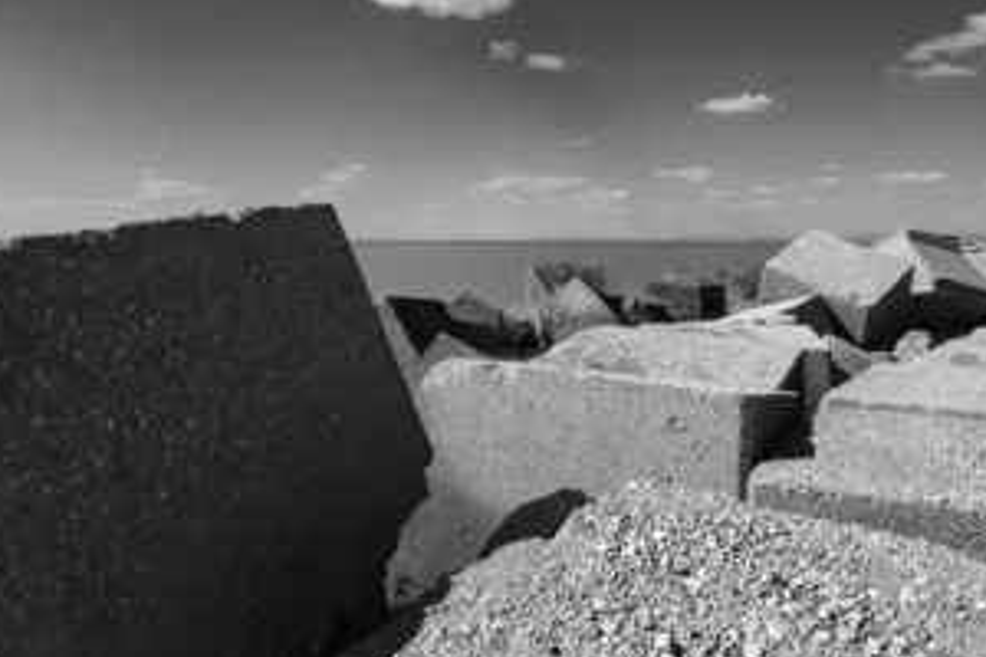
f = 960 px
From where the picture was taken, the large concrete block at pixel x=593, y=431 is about 364 centimetres away.
